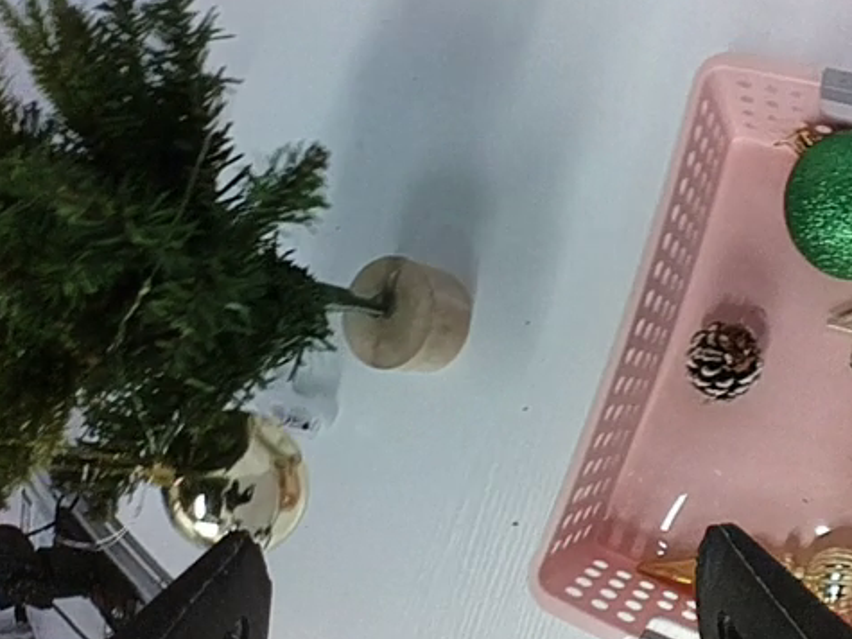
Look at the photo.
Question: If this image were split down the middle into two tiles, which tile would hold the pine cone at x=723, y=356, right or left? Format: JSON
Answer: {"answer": "right"}

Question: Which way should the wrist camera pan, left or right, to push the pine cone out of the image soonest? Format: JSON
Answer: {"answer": "left"}

